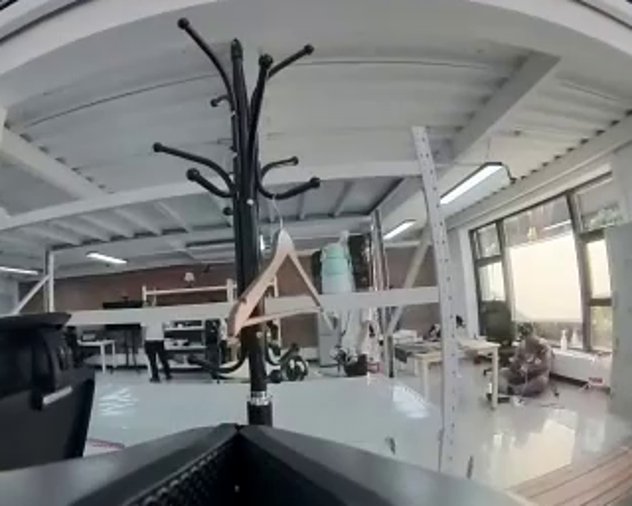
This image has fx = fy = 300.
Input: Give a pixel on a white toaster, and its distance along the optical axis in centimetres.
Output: no white toaster in this image
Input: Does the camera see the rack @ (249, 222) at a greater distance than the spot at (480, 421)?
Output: no
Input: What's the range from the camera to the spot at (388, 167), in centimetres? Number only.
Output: 97
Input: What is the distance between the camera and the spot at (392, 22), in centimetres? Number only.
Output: 118
